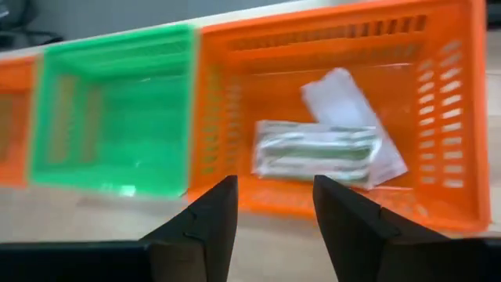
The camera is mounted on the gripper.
<question>A curtain is raised over the photo from its bottom edge. Which of the plain white packet located at (334,99) or the grey printed packet located at (301,150) gets covered first?
A) the plain white packet
B) the grey printed packet</question>
<answer>B)</answer>
<question>Where would the orange end basket located at (16,69) land, top or bottom, once the image is given a quarter-turn counterclockwise?
A) top
B) bottom</question>
<answer>B)</answer>
